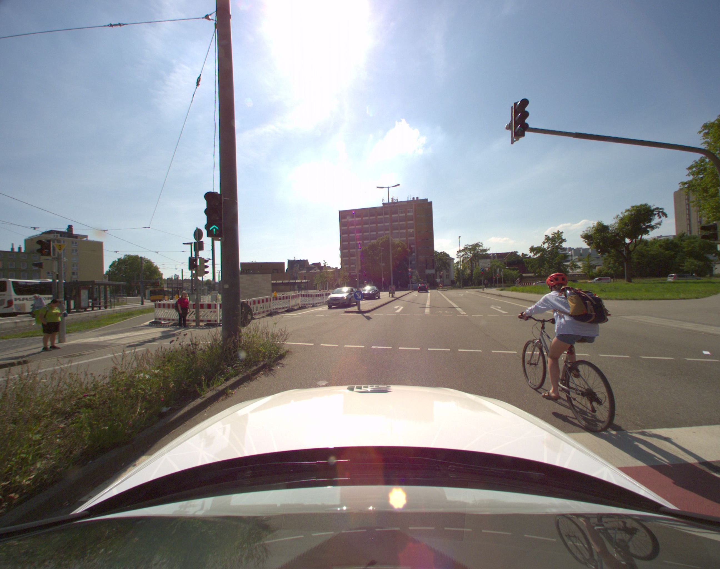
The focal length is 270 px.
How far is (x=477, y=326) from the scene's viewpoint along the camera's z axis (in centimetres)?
949

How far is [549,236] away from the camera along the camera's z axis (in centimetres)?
7934

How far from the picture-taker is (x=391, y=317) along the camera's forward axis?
12439mm

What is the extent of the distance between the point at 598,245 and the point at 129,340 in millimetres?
52946

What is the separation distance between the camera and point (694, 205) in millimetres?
26254

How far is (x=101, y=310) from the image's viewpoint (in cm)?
2601

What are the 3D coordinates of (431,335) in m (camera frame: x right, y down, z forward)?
(1.98, 1.55, 8.03)

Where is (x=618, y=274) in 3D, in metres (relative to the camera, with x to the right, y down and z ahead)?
(70.18, -2.38, 74.49)

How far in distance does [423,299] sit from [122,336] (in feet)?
70.9

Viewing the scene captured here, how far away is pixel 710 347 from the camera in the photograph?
6039mm

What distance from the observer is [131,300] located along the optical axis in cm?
6414

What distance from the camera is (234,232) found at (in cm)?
530

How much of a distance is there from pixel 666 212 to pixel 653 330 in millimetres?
41901

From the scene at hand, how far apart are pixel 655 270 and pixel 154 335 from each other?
11000 centimetres

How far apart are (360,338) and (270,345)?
287 centimetres

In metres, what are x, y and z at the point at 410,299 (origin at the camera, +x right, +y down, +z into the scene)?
(4.44, 1.63, 26.04)

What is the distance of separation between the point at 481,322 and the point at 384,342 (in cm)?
504

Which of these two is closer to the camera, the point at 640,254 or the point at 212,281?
the point at 212,281

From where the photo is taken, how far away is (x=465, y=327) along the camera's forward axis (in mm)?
9264

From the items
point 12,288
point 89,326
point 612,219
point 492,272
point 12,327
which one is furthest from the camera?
point 492,272

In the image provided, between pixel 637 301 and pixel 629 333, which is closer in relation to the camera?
pixel 629 333

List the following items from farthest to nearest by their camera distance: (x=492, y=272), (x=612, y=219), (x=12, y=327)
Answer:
(x=492, y=272)
(x=612, y=219)
(x=12, y=327)
